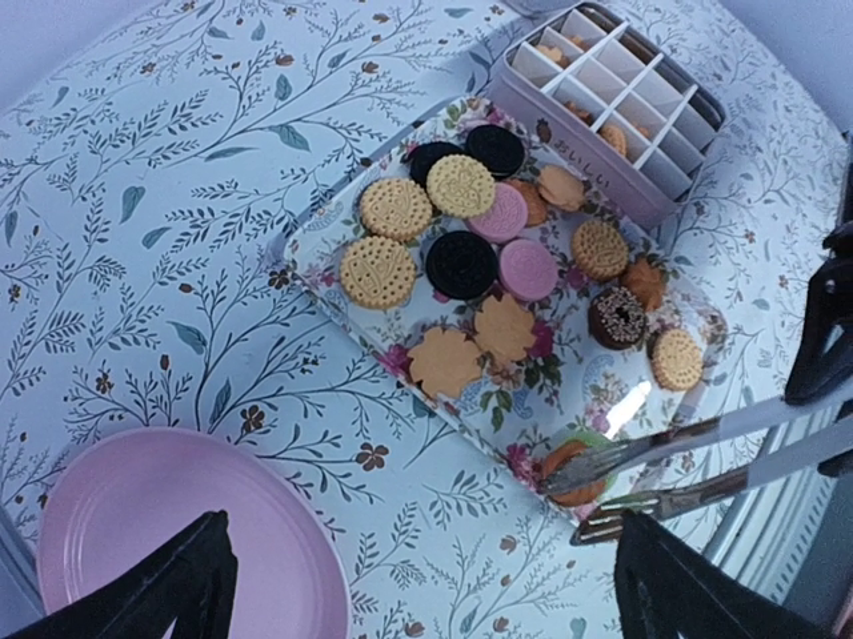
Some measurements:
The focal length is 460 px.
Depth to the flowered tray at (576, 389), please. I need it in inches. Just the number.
12

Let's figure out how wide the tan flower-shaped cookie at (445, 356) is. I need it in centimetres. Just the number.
4

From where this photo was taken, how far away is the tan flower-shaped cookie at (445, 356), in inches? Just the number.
11

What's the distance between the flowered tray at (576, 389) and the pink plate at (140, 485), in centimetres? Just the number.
29

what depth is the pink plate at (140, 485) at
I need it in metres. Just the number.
0.22

